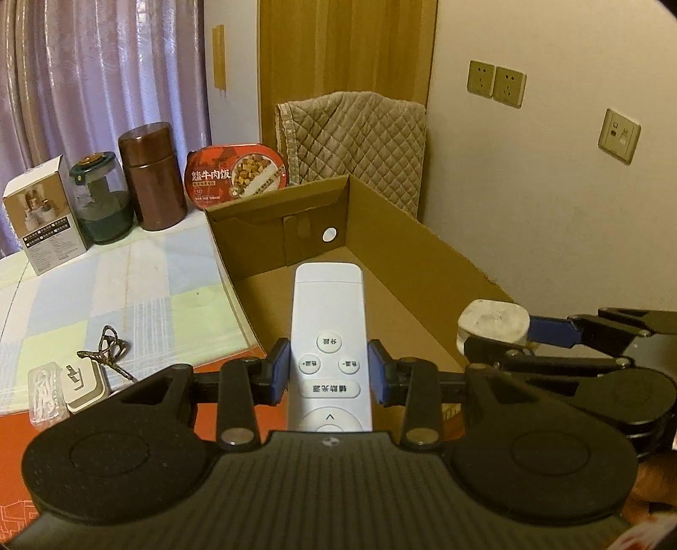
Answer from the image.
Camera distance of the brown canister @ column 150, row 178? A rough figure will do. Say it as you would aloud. Nineteen inches
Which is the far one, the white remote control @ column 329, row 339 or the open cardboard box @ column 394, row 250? The open cardboard box
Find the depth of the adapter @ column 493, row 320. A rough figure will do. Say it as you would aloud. Seven inches
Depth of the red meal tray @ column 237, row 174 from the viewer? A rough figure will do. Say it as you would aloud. Twenty-two inches
